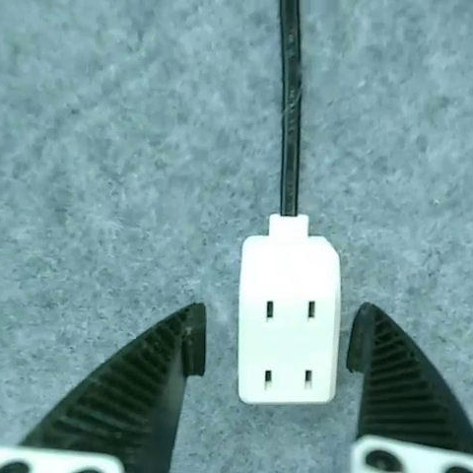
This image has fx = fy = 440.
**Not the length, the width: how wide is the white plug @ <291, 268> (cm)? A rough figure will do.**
3 centimetres

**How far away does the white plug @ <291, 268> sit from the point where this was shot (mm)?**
123 millimetres

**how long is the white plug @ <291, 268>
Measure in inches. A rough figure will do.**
2 inches

